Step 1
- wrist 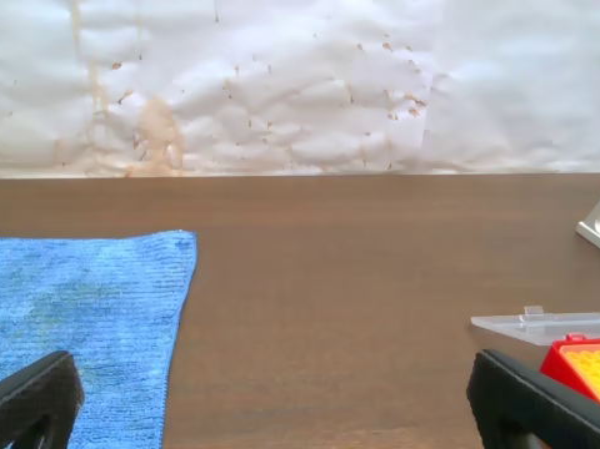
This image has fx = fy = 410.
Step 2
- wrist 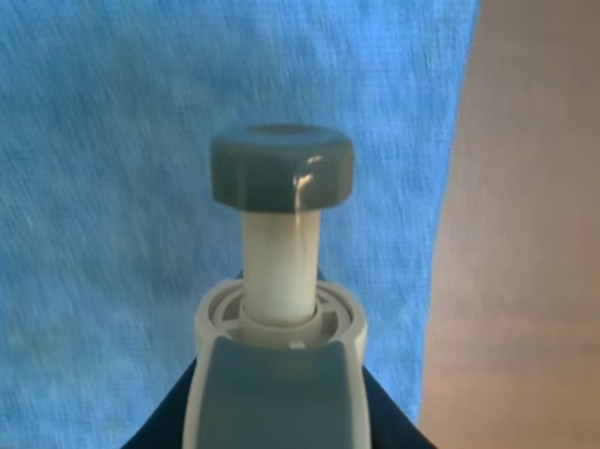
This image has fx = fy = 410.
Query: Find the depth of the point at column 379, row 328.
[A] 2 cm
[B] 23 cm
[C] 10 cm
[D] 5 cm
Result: [B]
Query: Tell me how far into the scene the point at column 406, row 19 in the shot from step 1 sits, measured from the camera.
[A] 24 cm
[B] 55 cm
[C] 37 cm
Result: [B]
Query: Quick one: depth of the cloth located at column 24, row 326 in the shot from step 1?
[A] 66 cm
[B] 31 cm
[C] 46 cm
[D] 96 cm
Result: [B]
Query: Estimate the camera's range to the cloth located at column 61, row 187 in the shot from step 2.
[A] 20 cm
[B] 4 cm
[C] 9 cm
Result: [A]
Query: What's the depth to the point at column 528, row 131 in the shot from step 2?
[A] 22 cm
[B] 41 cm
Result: [A]
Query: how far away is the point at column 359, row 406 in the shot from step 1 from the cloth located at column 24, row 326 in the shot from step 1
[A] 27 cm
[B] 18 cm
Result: [A]
